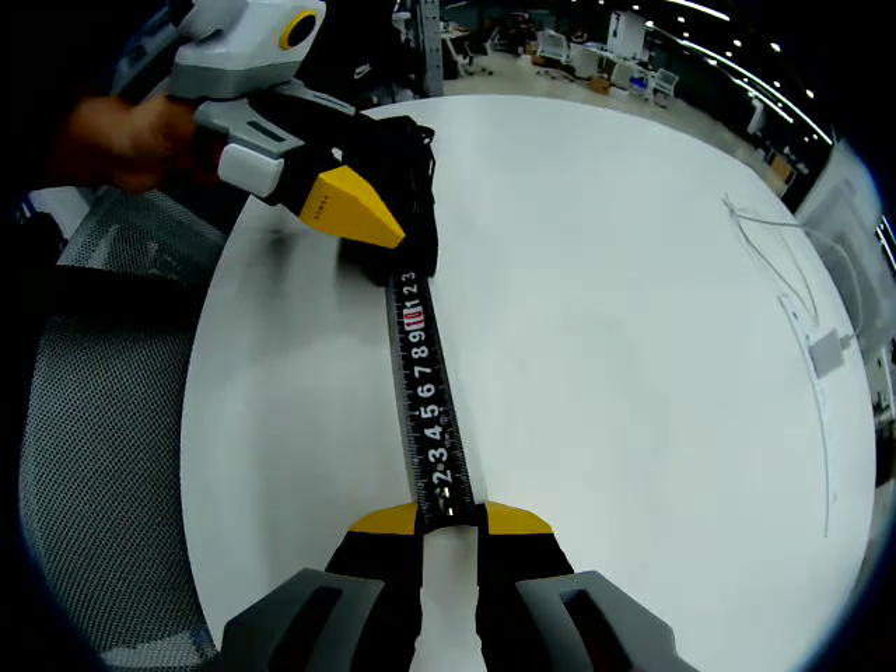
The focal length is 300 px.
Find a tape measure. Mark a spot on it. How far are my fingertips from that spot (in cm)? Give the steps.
Where the fingertips would meet: pixel (460, 491), depth ~ 12.5 cm
Tape measure: pixel (434, 448), depth ~ 11.7 cm
Ahead = object depth - fingertip depth = 11.7 - 12.5 = -0.8 cm
Right of the fingertips ~ -1.1 cm
Down from the fingertips ~ -2.4 cm
Distance = sqrt(ahead**2 + right**2 + down**2) = sqrt((-0.8)**2 + (-1.1)**2 + (-2.4)**2) = 2.8 cm
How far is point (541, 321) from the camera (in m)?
0.16
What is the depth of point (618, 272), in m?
0.18
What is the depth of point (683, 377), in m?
0.14
